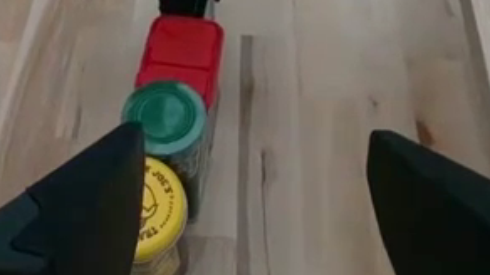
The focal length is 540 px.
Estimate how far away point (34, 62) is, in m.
0.43
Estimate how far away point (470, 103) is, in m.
0.41
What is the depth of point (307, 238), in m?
0.36
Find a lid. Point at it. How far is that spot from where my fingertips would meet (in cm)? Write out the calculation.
Where the fingertips would meet: at (261, 150), depth: about 10.9 cm
Lid: at (163, 213), depth: about 25.4 cm
Ahead = object depth - fingertip depth = 25.4 - 10.9 = 14.5 cm
Right of the fingertips: about -3.2 cm
Down from the fingertips: about 5.4 cm
Straight-line distance = sqrt(ahead^2 + right^2 + down^2) = sqrt(14.5^2 + (-3.2)^2 + 5.4^2) = 15.8 cm
